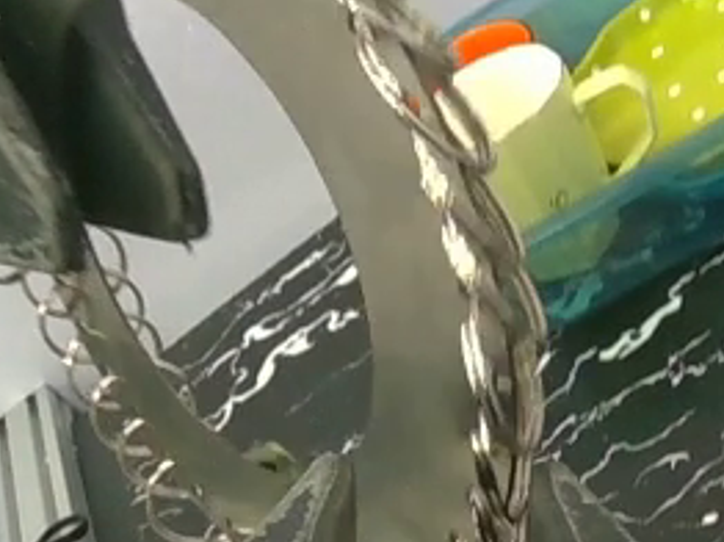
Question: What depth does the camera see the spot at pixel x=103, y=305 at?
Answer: Estimated at 0.23 m.

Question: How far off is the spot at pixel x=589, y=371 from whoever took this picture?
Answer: I'd say 0.55 m.

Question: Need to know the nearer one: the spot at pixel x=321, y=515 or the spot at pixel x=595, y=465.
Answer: The nearer one is the spot at pixel x=321, y=515.

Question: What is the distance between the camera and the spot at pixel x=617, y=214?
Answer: About 0.53 m from the camera.

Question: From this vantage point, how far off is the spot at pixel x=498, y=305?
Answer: Depth: 0.13 m.

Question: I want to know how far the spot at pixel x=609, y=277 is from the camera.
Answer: Close to 0.57 m.

